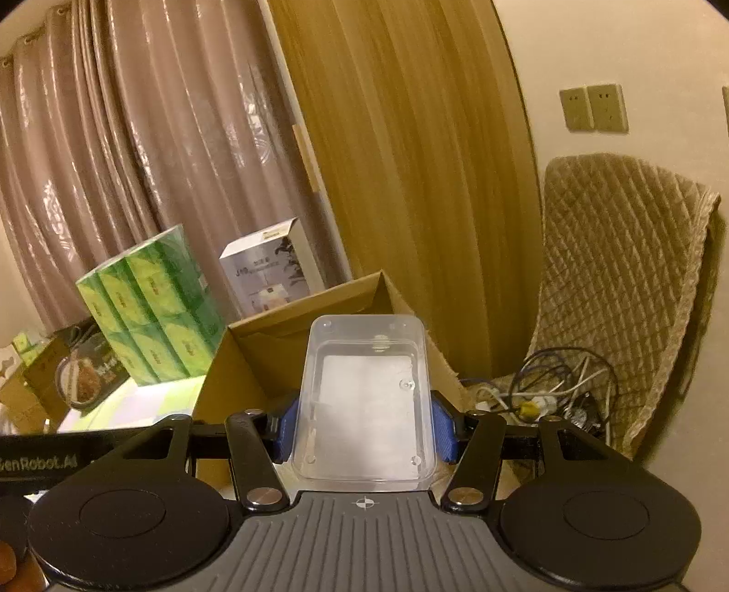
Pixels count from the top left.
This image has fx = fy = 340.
From the look of it, the spot at (577, 211) is 55.9 centimetres from the camera.
The nearer to the camera, of the spot at (310, 264) and the spot at (433, 309), is the spot at (310, 264).
In camera coordinates, the spot at (445, 97) has a depth of 63.4 centimetres.
The direct distance between the spot at (310, 264) and the spot at (433, 309) works out to 34.8 centimetres.
